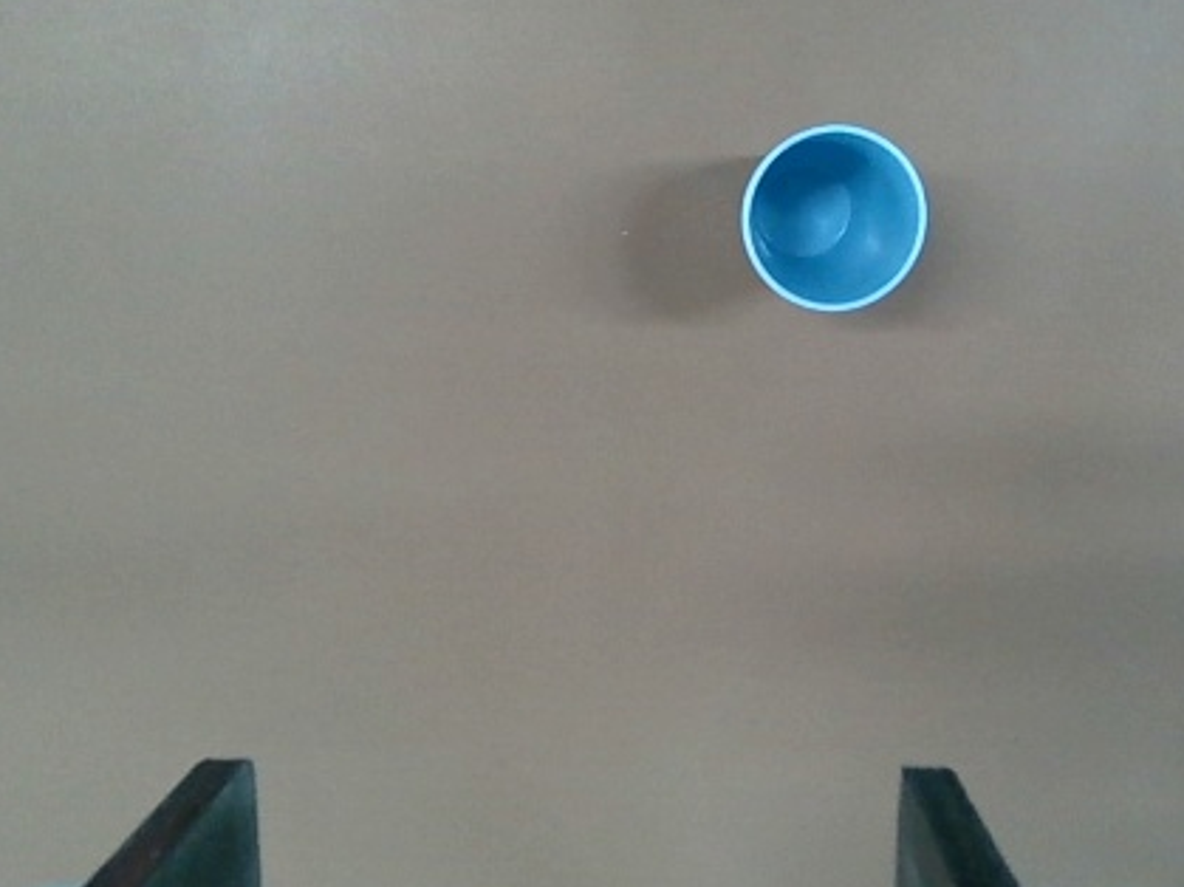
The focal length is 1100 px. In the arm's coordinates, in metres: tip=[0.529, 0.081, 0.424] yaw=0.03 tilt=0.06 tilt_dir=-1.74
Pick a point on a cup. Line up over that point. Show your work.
Cup: pixel (832, 207)
Spot straight below the gripper: (641, 368)
Gap right in the picture: about 0.099 m
Gap up in the picture: about 0.084 m
Picture right, in the arm's axes = (cos(yaw), sin(yaw)) = (cos(0.03), sin(0.03)) = (1.000, 0.030)
Picture up, in the arm's axes = (-sin(yaw), cos(yaw)) = (-0.030, 1.000)
Move = gap right * picture right + gap up * picture up = 0.099 * (1.000, 0.030) + 0.084 * (-0.030, 1.000) = (0.096, 0.087) m
Target = tip + move = (0.529, 0.081) + (0.096, 0.087) = (0.625, 0.168) m
Length of the move = sqrt(0.096^2 + 0.087^2) = 0.130 m
Lined up to begin with (within 0.02 m)? 0.130 >= 0.02, so no
